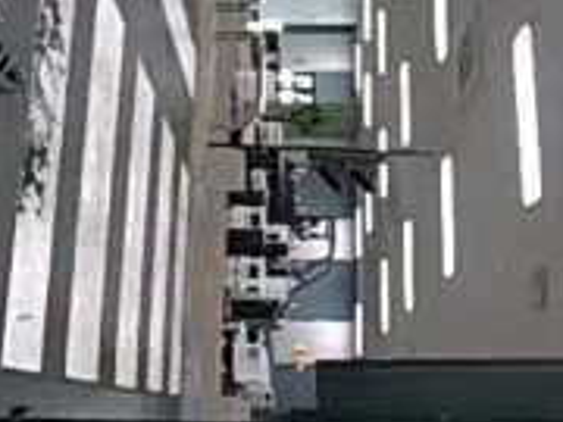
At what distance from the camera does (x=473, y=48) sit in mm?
6135

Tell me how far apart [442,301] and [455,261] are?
69.8cm

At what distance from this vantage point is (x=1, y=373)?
2.529m

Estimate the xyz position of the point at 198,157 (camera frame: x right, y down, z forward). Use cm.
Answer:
(-87.8, -54.7, 721.2)

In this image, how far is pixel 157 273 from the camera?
5.445 m

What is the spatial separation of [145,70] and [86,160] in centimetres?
153.2

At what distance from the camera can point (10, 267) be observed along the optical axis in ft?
8.638

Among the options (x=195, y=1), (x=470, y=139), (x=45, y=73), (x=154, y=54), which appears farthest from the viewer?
(x=195, y=1)

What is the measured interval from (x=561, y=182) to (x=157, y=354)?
327.5 cm

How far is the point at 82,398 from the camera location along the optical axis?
136.86 inches

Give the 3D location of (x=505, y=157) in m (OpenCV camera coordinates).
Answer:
(1.709, -0.398, 5.301)

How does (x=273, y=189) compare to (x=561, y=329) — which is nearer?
(x=561, y=329)

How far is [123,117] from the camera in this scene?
14.176 feet

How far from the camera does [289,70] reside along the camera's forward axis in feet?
28.886

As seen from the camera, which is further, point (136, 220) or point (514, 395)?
point (136, 220)

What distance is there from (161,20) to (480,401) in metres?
4.606

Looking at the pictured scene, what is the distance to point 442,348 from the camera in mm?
6982

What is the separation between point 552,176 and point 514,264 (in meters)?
0.870

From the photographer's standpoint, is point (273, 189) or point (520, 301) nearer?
point (520, 301)

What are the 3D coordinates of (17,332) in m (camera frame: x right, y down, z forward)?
(-1.064, 0.492, 2.668)

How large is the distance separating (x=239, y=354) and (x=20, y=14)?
285.52 inches

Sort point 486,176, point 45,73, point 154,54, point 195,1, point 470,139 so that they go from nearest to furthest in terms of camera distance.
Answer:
point 45,73, point 154,54, point 486,176, point 470,139, point 195,1

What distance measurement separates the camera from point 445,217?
6831 mm
